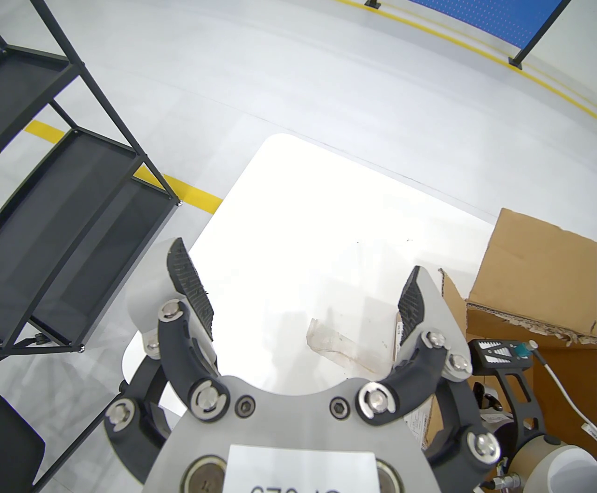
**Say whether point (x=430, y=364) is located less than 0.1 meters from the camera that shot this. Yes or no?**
yes

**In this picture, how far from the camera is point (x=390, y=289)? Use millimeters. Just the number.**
434

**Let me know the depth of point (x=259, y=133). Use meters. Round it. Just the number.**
1.32

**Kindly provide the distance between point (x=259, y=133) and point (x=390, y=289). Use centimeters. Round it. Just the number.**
124

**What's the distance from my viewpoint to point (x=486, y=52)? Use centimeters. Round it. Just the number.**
181

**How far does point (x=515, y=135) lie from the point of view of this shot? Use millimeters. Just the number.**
1471

